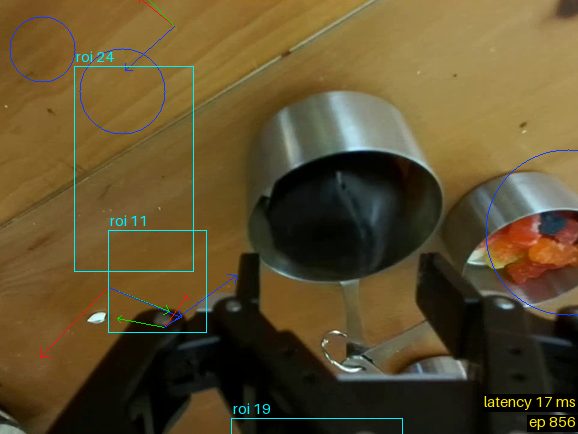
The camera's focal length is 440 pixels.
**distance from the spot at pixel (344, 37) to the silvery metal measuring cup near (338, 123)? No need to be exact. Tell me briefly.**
Just about 4 centimeters.

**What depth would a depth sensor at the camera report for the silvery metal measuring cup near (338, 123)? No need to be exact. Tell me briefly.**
18 centimeters.

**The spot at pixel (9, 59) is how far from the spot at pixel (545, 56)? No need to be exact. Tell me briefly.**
approx 23 centimeters

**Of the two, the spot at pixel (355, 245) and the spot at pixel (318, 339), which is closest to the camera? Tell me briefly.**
The closer one is the spot at pixel (355, 245).

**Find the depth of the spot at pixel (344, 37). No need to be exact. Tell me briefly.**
Around 19 centimeters.

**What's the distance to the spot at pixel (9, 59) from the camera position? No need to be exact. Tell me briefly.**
Close to 18 centimeters.

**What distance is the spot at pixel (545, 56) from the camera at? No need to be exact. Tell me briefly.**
About 20 centimeters from the camera.

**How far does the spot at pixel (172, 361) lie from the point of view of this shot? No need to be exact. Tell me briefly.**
I'd say 11 centimeters.

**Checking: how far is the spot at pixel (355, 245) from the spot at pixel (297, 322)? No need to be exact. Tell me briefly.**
I get 12 centimeters.

